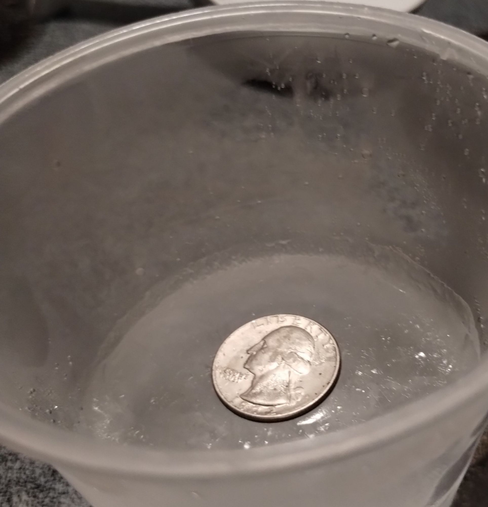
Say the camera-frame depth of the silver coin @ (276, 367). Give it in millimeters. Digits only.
151

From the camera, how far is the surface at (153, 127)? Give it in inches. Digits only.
6.2

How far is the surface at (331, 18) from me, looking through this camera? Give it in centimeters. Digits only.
14.7

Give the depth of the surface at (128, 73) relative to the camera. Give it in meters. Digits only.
0.149

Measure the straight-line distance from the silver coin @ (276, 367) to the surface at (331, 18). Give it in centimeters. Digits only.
6.4

